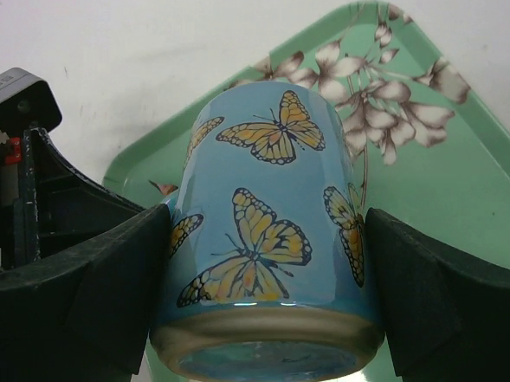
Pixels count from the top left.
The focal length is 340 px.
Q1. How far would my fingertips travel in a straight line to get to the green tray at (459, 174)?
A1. 6.2 inches

